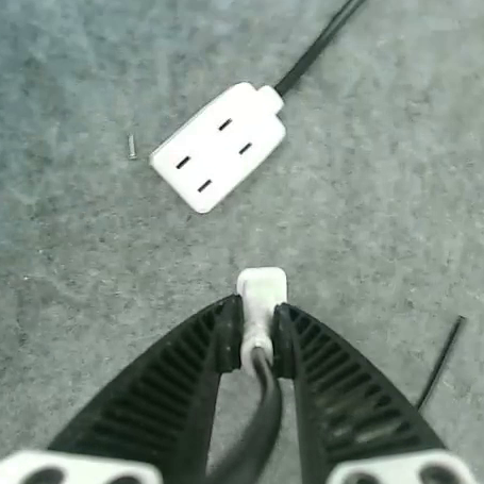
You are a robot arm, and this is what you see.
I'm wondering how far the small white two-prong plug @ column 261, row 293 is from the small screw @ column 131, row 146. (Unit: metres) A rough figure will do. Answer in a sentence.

The distance separating the small screw @ column 131, row 146 and the small white two-prong plug @ column 261, row 293 is roughly 0.09 metres.

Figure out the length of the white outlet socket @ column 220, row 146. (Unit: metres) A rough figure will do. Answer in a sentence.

In real life, the white outlet socket @ column 220, row 146 is about 0.06 metres long.

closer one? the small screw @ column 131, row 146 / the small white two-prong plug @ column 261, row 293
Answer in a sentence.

Of the small white two-prong plug @ column 261, row 293 and the small screw @ column 131, row 146, the one nearer the lens is the small white two-prong plug.

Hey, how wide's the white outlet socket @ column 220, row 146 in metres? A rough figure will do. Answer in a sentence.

The real-world width of the white outlet socket @ column 220, row 146 is close to 0.03 metres.

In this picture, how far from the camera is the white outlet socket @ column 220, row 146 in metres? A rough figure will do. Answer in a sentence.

Looking through the camera, the white outlet socket @ column 220, row 146 is about 0.19 metres away.

